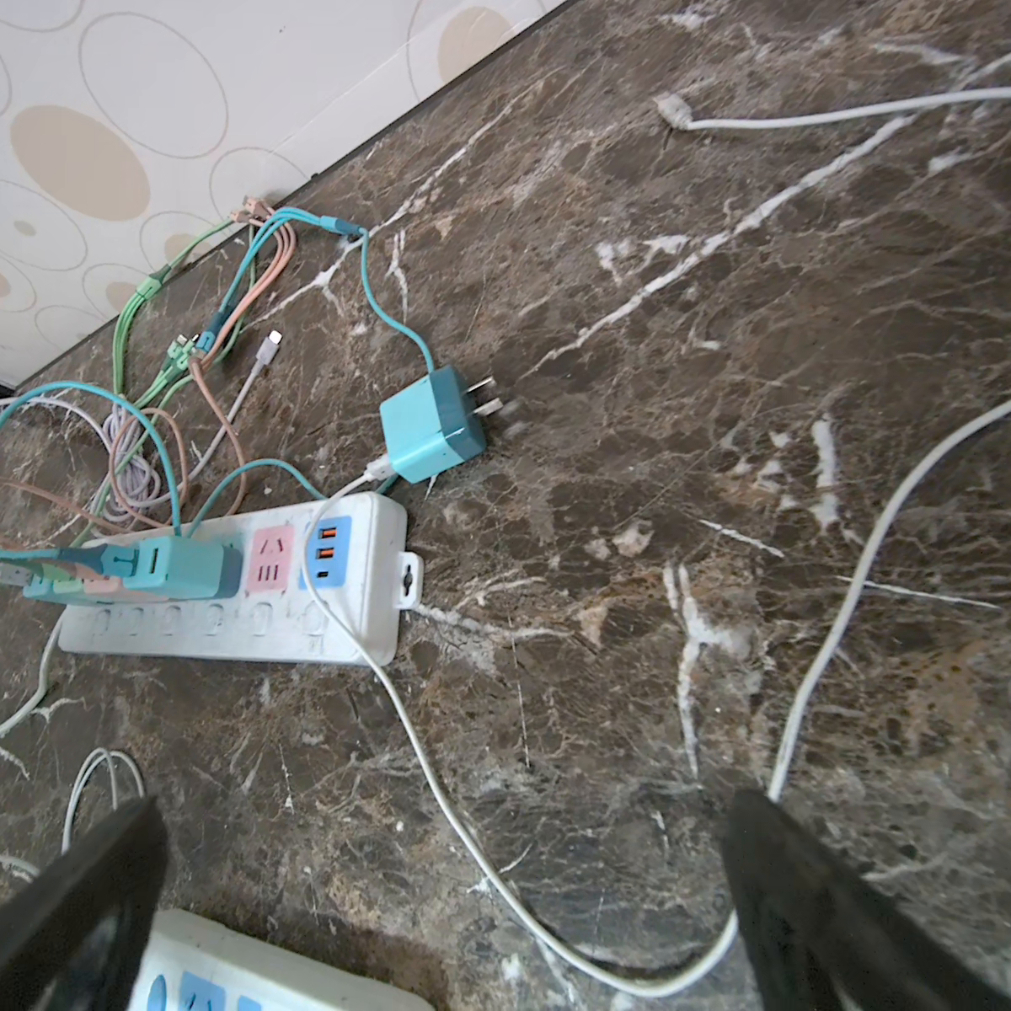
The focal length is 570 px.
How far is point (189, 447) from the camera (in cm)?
45.0
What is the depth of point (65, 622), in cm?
42.0
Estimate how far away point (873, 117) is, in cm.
22.4
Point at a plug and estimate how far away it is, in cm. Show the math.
Position in the image: (430, 415)
Opposite edges: (411, 385), (458, 464)
Span in pixels = √((458 - 411)² + (464 - 385)²) = 92 px
Actual span ≈ 4.4 cm
Distance from the camera = focal length × actual span / span in pixels = 570 × 4.4 / 92 = 27.3 cm
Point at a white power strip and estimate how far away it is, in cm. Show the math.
Position in the image: (262, 619)
Opposite edges: (238, 659), (244, 514)
Span in pixels = √((244 - 238)² + (659 - 514)²) = 145 px
Actual span ≈ 7.8 cm
Distance from the camera = focal length × actual span / span in pixels = 570 × 7.8 / 145 = 30.7 cm
